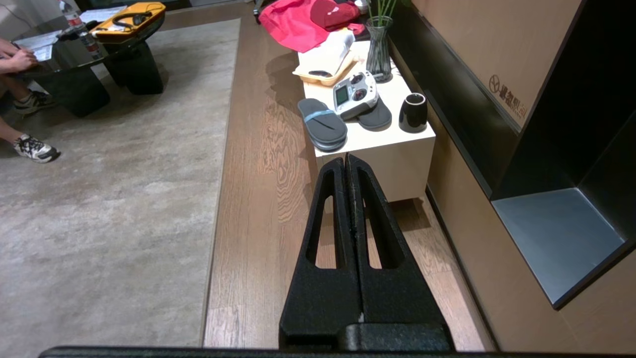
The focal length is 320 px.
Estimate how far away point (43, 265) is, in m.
1.31
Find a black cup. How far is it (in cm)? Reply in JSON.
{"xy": [414, 112], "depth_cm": 99.7}
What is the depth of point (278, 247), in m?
1.25
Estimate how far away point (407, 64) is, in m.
1.32
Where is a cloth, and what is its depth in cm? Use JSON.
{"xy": [332, 15], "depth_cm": 157.7}
